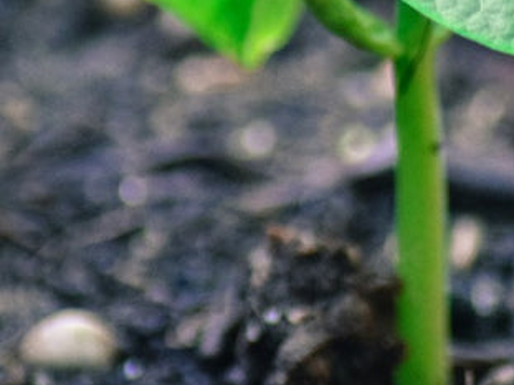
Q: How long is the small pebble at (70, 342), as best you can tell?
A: 0.5 inches
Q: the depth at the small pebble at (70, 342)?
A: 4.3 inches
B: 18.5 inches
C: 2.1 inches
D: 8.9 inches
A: D
